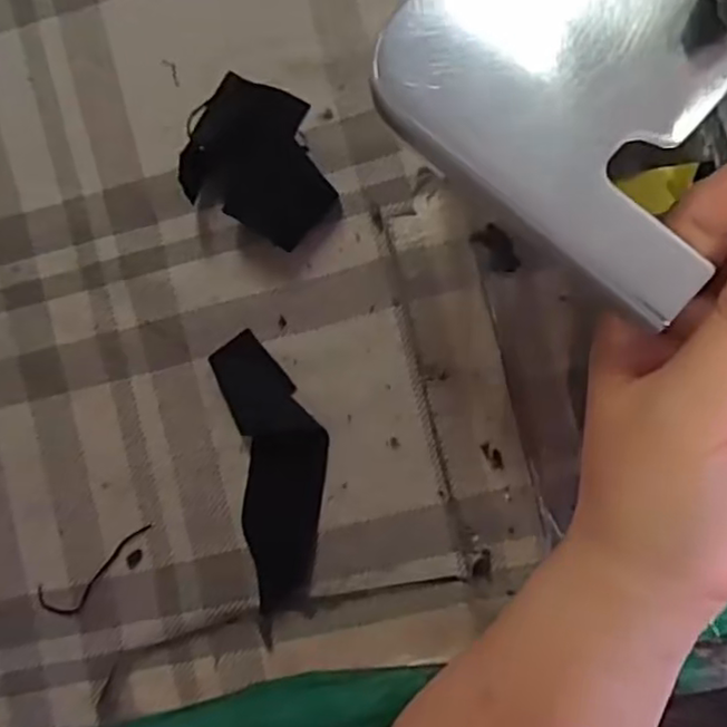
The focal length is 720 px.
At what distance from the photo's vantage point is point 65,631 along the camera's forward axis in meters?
0.307

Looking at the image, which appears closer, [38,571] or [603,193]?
[603,193]

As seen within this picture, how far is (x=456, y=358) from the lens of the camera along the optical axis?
11.26 inches

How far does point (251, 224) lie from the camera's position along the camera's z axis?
0.288m

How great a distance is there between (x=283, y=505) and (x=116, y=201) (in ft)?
0.487

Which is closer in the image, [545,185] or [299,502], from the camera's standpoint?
[545,185]

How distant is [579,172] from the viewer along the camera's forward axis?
190mm

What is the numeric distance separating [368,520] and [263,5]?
219mm

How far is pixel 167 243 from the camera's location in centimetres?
30.4

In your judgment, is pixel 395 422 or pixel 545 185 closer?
pixel 545 185

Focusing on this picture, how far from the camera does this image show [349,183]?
295 mm

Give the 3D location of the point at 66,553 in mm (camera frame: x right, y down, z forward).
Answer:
(-128, 82, 307)

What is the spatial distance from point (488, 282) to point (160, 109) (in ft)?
0.518

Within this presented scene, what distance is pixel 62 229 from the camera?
1.011 ft

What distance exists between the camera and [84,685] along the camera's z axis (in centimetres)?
29.9

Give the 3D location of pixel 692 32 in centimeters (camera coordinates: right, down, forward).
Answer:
(8.6, -8.6, 18.7)

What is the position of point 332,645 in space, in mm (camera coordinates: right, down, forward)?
(-13, 115, 292)

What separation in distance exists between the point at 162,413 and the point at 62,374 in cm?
4.7

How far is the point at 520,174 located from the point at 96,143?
0.658 ft

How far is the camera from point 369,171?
0.297 m
